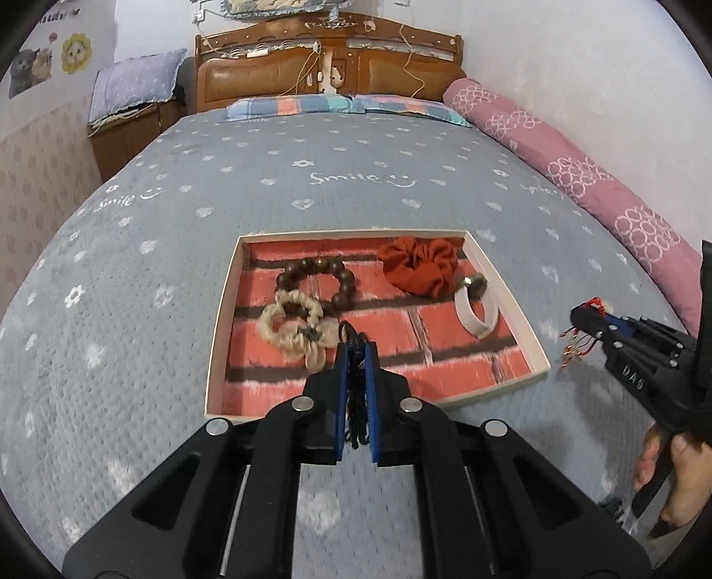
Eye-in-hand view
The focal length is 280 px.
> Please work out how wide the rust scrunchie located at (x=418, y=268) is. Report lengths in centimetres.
8.9 centimetres.
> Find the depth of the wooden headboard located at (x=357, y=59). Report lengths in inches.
50.6 inches.
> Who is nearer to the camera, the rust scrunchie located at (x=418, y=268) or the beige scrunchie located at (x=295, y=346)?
The beige scrunchie.
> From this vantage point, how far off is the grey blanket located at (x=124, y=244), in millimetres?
360 millimetres.
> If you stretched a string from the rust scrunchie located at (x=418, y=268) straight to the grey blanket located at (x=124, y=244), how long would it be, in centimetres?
49.3 centimetres.
